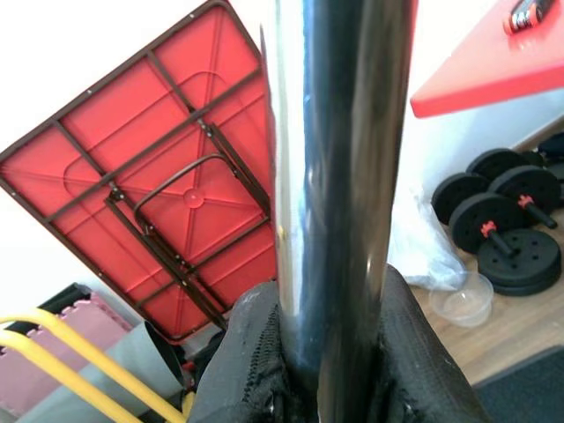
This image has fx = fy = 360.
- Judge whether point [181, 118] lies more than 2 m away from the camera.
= no
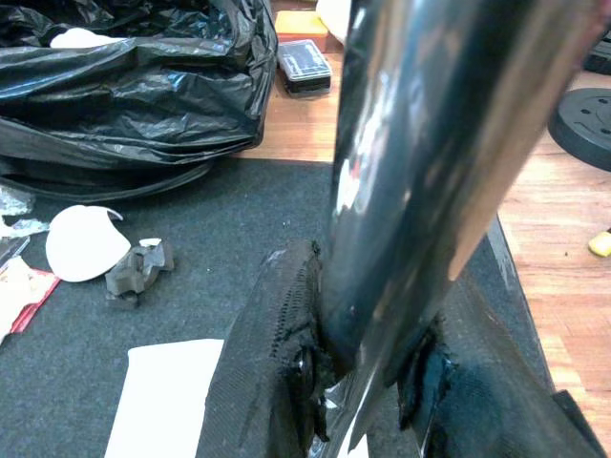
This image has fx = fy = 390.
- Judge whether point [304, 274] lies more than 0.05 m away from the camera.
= yes
